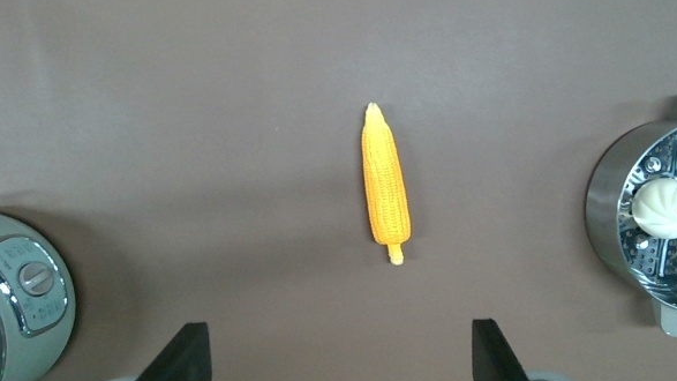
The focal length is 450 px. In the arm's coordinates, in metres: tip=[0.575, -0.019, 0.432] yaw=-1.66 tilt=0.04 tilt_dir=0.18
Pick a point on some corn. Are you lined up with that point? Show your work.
Corn: at (383, 184)
Going straight down, the gripper lands at: (364, 182)
Offset right in the picture ≈ 0.024 m
Offset up in the picture ≈ 0.003 m
Picture right, in the arm's axes = (cos(yaw), sin(yaw)) = (cos(-1.66), sin(-1.66)) = (-0.089, -0.996)
Picture up, in the arm's axes = (-sin(yaw), cos(yaw)) = (0.996, -0.089)
Move = offset right × picture right + offset up × picture up = 0.024 × (-0.089, -0.996) + 0.003 × (0.996, -0.089) = (0.001, -0.024) m
New position = tip + move = (0.575, -0.019) + (0.001, -0.024) = (0.576, -0.043) m
Distance to move = √(0.001² + (-0.024)²) = 0.024 m
Lined up (within 0.02 m)? 0.024 ≥ 0.02, so no
